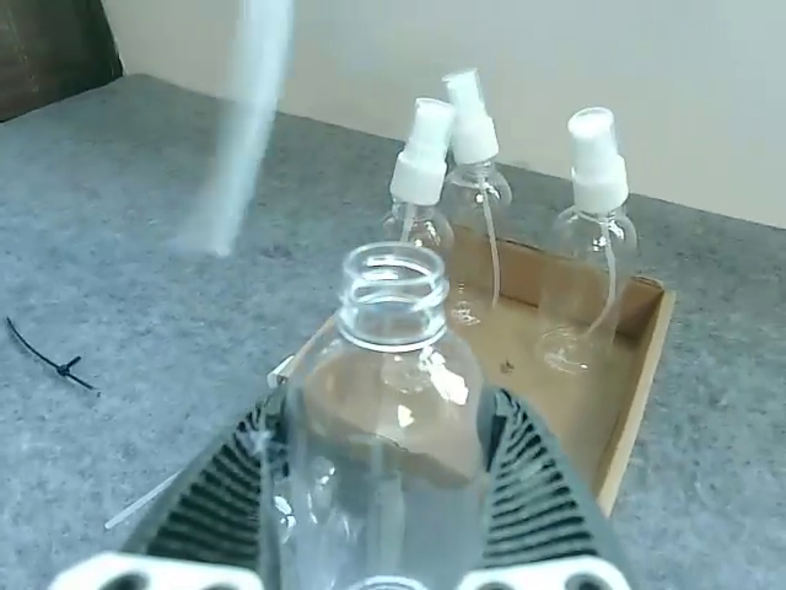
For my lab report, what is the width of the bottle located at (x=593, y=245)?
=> 39 mm
